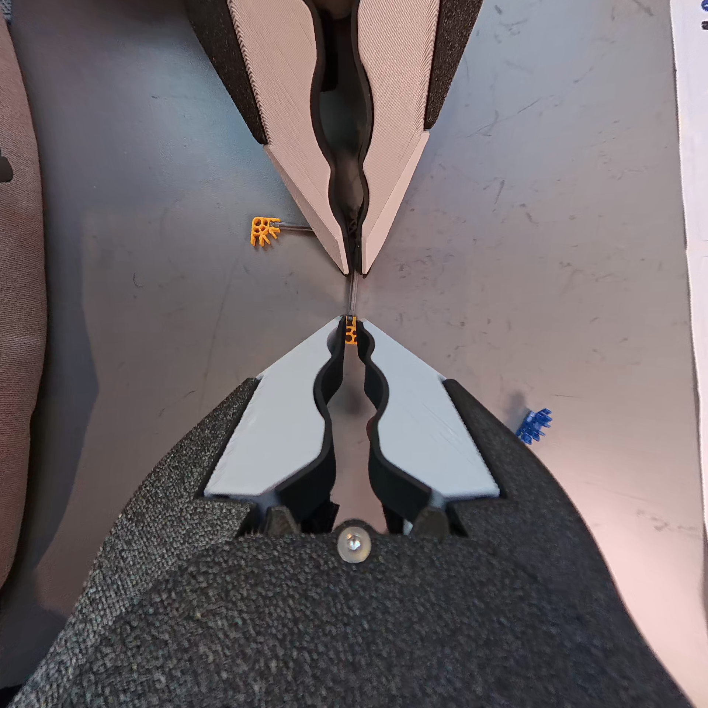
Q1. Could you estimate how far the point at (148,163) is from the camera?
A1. I'd say 160 mm.

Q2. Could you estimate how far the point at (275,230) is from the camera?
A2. I'd say 158 mm.

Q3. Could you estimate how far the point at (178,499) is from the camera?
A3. I'd say 62 mm.

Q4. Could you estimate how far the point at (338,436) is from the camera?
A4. I'd say 160 mm.

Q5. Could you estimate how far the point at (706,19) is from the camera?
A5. I'd say 157 mm.

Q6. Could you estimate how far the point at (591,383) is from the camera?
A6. I'd say 158 mm.

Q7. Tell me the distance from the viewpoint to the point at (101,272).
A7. That's 160 mm.

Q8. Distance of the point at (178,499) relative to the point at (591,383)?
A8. roughly 190 mm

